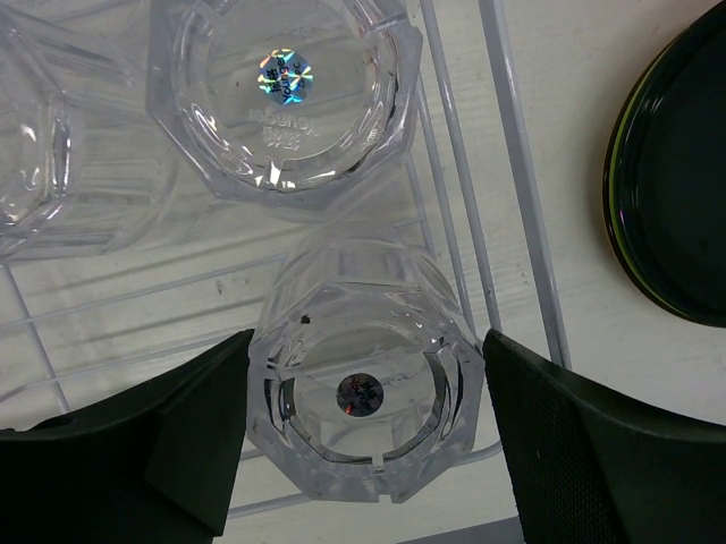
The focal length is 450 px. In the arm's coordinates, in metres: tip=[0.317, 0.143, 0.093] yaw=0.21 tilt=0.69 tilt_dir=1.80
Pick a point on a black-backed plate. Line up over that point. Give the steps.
Black-backed plate: at (664, 186)
Where the gripper would land: (367, 332)
Error right in the picture ≈ 0.128 m
Error up in the picture ≈ 0.049 m
Picture right, in the arm's axes = (cos(yaw), sin(yaw)) = (cos(0.21), sin(0.21)) = (0.978, 0.208)
Picture up, in the arm's axes = (-sin(yaw), cos(yaw)) = (-0.208, 0.978)
Move = error right × picture right + error up × picture up = 0.128 × (0.978, 0.208) + 0.049 × (-0.208, 0.978) = (0.115, 0.075) m
Target = tip + move = (0.317, 0.143) + (0.115, 0.075) = (0.432, 0.218) m
Distance to move = √(0.115² + 0.075²) = 0.137 m
Lined up already (within 0.02 m)? 0.137 ≥ 0.02, so no
